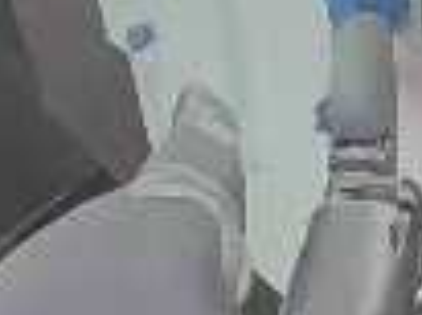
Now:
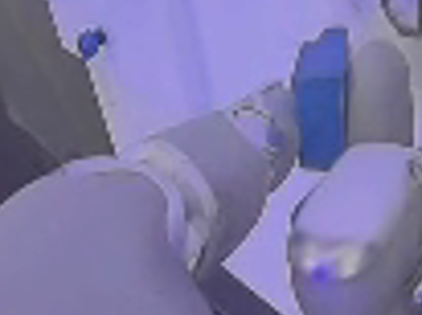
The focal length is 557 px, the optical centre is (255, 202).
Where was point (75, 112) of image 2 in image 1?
[113, 105]
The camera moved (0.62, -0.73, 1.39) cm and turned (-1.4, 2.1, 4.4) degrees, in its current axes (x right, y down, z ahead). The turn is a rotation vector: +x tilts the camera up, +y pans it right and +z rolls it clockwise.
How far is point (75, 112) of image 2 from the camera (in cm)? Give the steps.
In image 1: (113, 105)
Lens distortion: too large to triangulate
Depth by eye ≈ 47.6 cm
